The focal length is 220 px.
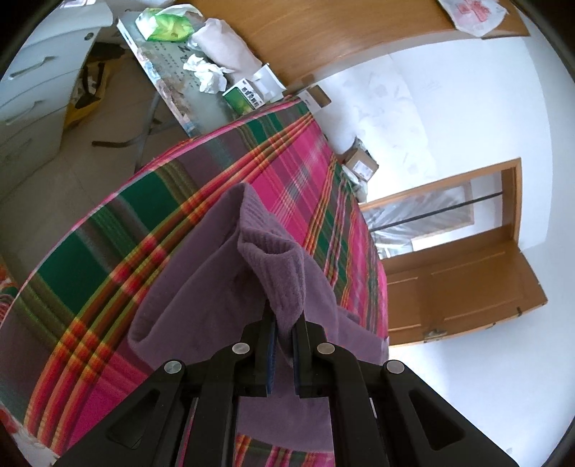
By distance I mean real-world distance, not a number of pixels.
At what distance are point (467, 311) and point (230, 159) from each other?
5.996 ft

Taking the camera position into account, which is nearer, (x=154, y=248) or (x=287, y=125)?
(x=154, y=248)

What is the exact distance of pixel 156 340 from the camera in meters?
0.108

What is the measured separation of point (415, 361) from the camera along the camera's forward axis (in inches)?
53.14

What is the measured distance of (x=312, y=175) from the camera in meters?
0.412

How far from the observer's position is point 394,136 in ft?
4.020

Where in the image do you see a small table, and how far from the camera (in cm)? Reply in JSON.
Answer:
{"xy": [201, 97], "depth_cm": 37.0}

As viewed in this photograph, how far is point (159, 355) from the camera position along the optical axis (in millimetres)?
106

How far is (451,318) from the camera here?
126.1cm

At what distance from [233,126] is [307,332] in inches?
9.91

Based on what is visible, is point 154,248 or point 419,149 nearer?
point 154,248

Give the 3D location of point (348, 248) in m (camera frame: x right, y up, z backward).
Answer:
(0.141, -0.002, -0.491)

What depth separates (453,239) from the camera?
1.889 meters

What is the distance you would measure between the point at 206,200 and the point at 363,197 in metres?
1.364

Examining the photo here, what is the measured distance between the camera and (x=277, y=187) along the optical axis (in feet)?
0.956

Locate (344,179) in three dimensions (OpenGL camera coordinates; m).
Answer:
(0.178, 0.209, -0.649)

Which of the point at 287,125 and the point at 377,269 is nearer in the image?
the point at 287,125

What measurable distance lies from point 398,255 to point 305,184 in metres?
2.131
